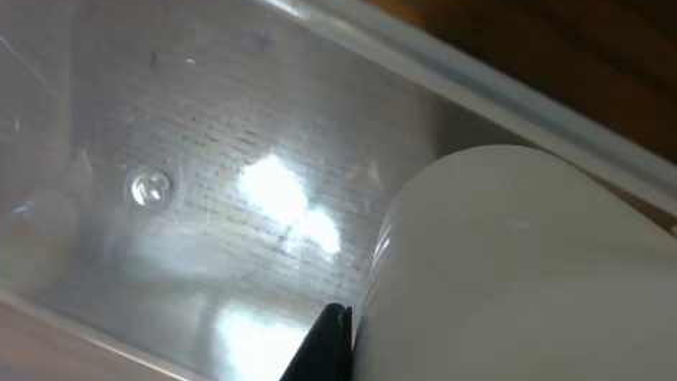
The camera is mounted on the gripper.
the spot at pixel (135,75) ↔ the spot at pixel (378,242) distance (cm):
10
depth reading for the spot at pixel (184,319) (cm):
20
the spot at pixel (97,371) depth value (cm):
21
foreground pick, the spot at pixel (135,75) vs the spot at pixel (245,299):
spot at pixel (135,75)
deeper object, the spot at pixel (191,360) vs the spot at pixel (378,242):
spot at pixel (191,360)
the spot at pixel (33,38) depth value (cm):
16
